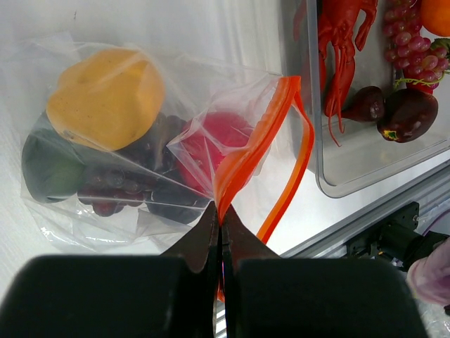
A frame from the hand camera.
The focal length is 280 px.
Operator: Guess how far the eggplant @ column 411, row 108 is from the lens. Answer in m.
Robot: 0.402 m.
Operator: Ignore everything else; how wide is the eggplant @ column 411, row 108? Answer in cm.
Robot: 7.0 cm.
